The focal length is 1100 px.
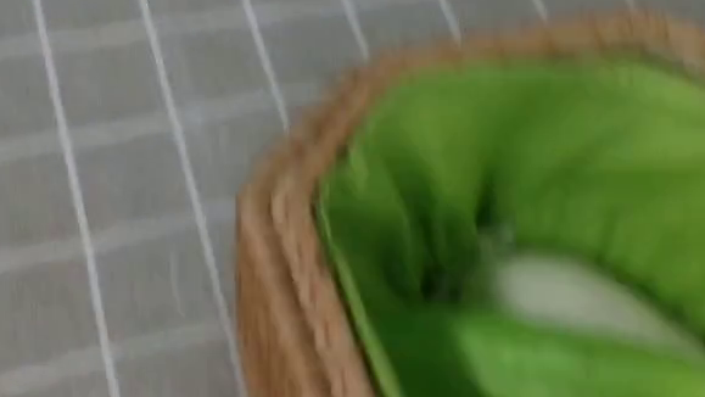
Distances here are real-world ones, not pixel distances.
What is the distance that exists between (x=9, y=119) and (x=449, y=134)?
207 mm

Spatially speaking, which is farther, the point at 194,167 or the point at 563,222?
the point at 194,167

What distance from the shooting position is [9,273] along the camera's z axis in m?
0.405

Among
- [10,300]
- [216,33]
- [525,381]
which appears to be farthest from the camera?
[216,33]

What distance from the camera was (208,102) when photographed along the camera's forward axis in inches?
17.65

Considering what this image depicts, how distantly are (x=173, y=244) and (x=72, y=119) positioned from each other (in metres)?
0.069

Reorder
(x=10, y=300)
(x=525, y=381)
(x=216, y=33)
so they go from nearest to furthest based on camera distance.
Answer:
(x=525, y=381) < (x=10, y=300) < (x=216, y=33)

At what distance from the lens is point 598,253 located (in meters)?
0.340

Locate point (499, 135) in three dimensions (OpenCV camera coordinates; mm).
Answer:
(42, -18, 315)

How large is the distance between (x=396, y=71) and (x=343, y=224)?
0.045 m

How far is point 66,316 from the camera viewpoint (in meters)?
0.397

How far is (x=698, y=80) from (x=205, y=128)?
20.2cm

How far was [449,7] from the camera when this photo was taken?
479 mm

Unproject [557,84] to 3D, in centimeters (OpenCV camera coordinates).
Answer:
(5.8, -3.2, 30.9)

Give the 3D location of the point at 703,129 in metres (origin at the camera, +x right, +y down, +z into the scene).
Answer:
(0.100, -0.020, 0.308)

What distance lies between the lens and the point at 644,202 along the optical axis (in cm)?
32.7

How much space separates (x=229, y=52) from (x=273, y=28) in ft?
0.073

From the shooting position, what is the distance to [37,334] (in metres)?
0.393

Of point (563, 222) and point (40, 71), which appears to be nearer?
point (563, 222)

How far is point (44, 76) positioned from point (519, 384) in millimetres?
248

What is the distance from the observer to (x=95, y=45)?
463 millimetres

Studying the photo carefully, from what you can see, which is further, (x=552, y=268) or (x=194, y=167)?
(x=194, y=167)

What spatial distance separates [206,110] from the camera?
44.6 cm
